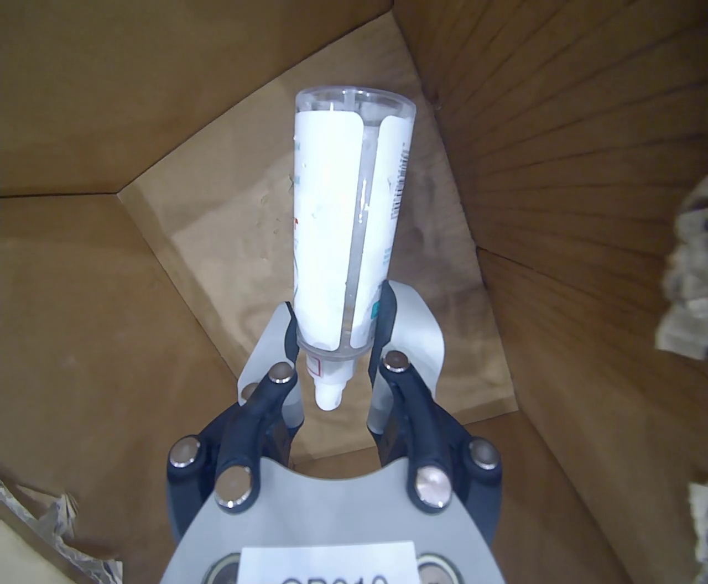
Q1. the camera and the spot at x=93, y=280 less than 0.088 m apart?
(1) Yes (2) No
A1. 2

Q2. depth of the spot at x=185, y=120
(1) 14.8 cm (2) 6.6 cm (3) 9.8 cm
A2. 1

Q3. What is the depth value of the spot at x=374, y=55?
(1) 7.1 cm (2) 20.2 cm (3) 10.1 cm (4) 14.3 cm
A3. 4

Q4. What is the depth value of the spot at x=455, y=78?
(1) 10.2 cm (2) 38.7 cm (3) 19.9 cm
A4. 1

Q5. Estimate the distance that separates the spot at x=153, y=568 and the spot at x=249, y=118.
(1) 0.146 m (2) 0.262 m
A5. 2

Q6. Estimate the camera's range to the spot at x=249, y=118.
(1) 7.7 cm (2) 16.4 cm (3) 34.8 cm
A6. 2

